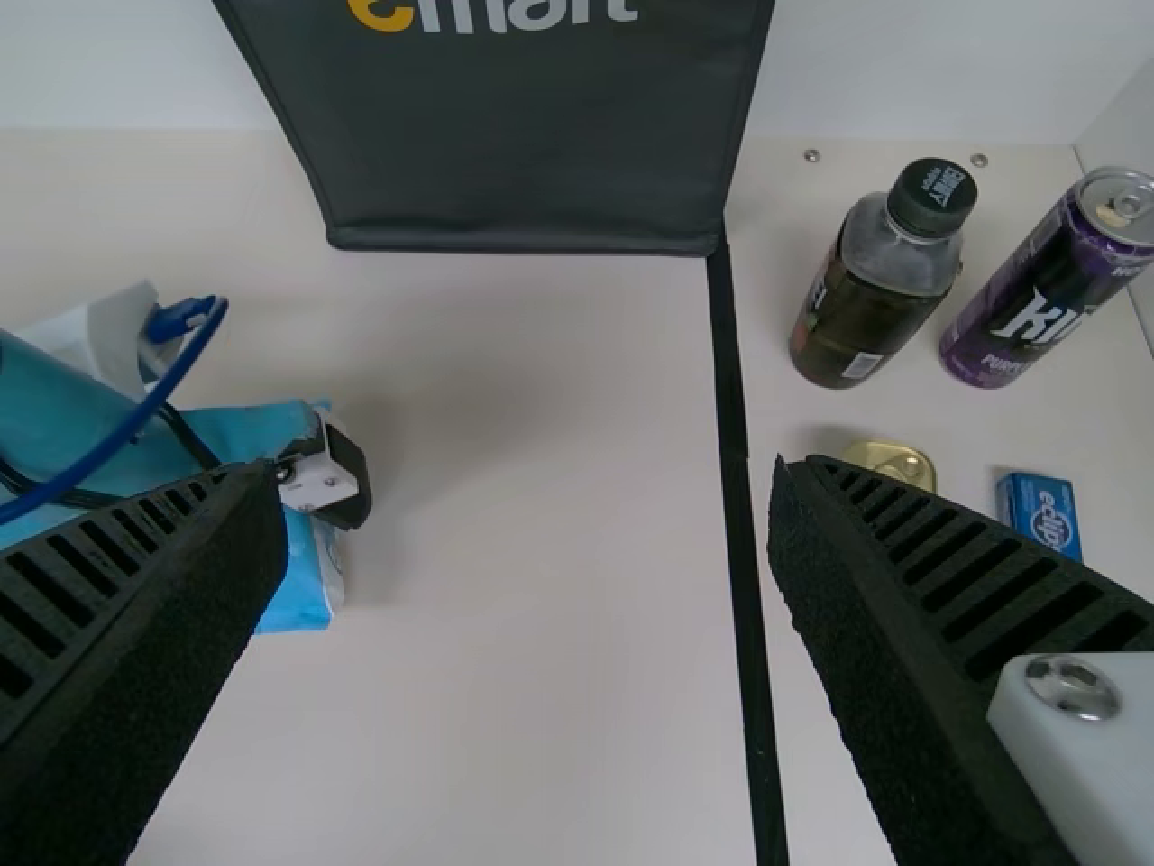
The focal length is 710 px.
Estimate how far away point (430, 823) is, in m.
0.383
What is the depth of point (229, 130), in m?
0.596
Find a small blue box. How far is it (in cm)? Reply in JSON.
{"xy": [1035, 504], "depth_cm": 43.3}
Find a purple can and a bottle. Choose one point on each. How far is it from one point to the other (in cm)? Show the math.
Purple can: pixel (1091, 244), depth ≈ 36.6 cm
Bottle: pixel (891, 266), depth ≈ 38.5 cm
Gap across the image ≈ 9.7 cm
Depth gap = 38.5 − 36.6 = 1.9 cm
Distance = √(gap across the image² + depth gap²) = √(9.7² + 1.9²) = 9.9 cm
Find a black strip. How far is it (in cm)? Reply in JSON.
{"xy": [734, 415], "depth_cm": 48.9}
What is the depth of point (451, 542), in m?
0.449
